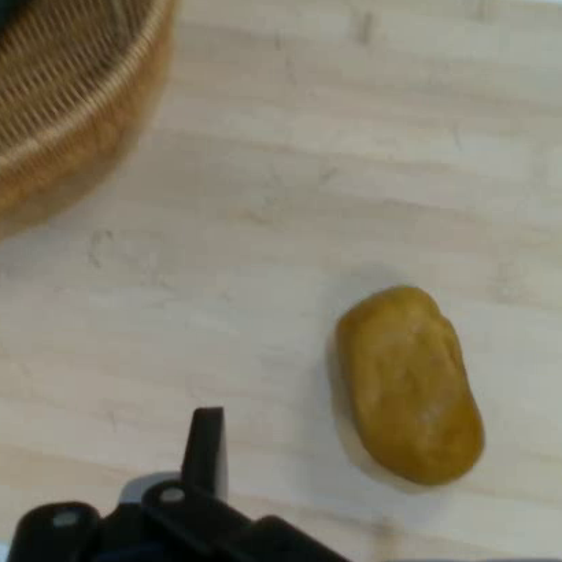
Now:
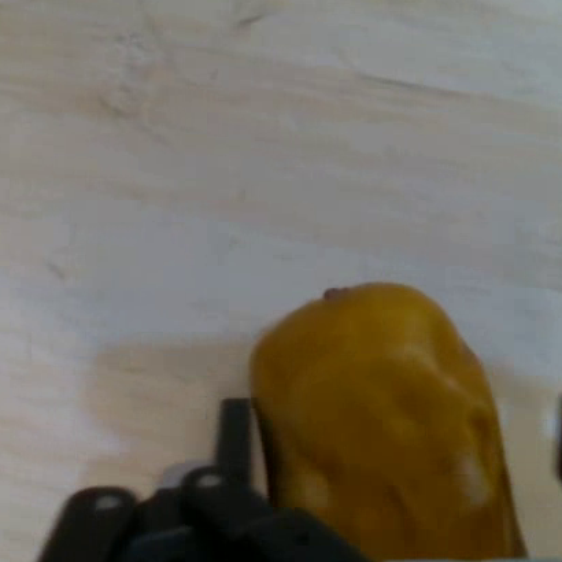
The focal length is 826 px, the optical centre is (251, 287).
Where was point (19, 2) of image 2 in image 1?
[206, 172]
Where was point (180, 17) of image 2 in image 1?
[289, 177]
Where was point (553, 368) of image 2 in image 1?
[495, 342]
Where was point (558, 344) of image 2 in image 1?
[497, 330]
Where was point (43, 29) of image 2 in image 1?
[219, 185]
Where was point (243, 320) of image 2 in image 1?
[329, 324]
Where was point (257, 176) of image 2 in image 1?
[332, 252]
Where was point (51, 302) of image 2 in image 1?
[226, 319]
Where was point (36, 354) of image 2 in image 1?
[219, 345]
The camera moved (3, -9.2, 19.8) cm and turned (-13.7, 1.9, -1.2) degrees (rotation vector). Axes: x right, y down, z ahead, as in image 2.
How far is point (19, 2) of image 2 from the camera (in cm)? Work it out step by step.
Match in image 1: (206, 172)
Lens distortion: small
With the camera's turn undone = (206, 172) rotated by (13.7, -1.9, 1.2) degrees = (179, -42)
Shift in x = 179 − 19 = 160 px
Pixels from centre = 179 − 251 = -72 px
Depth = (focal length × move right − pixels from centre × move ahead) / shift = (826 × 3 − (-72) × 19.8) / 160 = (2478 − (-1425.6)) / 160 = 3903.6 / 160 = 24.4 cm
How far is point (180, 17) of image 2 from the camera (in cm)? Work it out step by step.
Match in image 1: (289, 177)
Lens distortion: small
With the camera's turn undone = (289, 177) rotated by (13.7, -1.9, 1.2) degrees = (268, -34)
Shift in x = 268 − 180 = 88 px
Pixels from centre = 268 − 251 = 17 px
Depth = (focal length × move right − pixels from centre × move ahead) / shift = (826 × 3 − 17 × 19.8) / 88 = (2478 − 336.6) / 88 = 2141.4 / 88 = 24.3 cm
